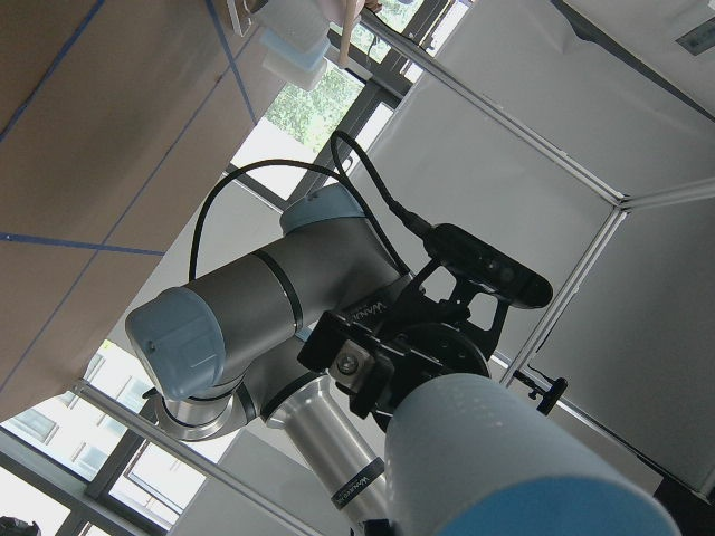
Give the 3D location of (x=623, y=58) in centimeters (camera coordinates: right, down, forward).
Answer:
(144.0, -115.1, 280.4)

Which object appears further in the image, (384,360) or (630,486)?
(384,360)

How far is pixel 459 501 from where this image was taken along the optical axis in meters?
0.129

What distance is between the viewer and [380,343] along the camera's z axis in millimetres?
245

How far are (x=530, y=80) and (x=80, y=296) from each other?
8.355ft

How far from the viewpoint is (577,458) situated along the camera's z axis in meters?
0.141

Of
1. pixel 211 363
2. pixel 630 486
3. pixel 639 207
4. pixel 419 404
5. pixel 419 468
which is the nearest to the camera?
pixel 630 486

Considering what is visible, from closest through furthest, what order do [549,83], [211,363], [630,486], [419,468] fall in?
[630,486], [419,468], [211,363], [549,83]

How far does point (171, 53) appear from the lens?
707 millimetres

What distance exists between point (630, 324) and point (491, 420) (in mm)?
2959

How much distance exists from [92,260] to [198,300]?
0.624 metres

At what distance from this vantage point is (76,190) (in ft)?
2.316

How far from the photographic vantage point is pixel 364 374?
222 millimetres

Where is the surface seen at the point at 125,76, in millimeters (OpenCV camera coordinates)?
(-287, -240, 640)

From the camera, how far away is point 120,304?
3.996 ft

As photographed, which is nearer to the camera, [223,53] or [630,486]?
[630,486]

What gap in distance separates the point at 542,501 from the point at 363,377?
10.5 centimetres

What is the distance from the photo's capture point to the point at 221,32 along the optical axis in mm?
807

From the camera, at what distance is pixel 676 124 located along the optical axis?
110.93 inches

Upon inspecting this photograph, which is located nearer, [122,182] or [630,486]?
[630,486]

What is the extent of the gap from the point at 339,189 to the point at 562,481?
38.2cm

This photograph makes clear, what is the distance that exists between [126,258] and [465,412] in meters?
1.025

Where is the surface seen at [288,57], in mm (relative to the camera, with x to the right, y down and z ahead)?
(-99, -305, 741)
